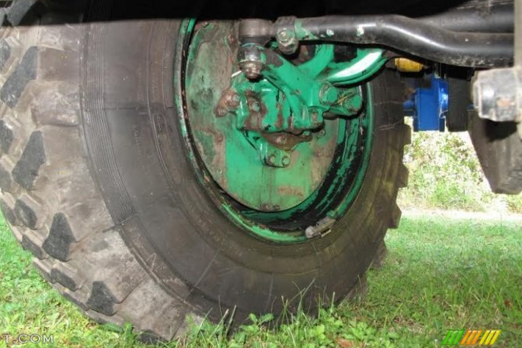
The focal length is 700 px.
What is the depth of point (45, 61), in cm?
132.0
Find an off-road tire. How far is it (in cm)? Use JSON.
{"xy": [140, 174], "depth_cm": 136.3}
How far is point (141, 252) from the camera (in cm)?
135.8
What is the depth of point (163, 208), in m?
1.381
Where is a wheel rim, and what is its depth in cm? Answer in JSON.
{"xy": [244, 170], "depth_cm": 169.8}
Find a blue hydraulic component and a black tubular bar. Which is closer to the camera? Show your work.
Blue hydraulic component: at (428, 103), depth ~ 213.1 cm
Black tubular bar: at (392, 38), depth ~ 130.1 cm
Depths: 130.1 < 213.1
Closer to the camera: black tubular bar
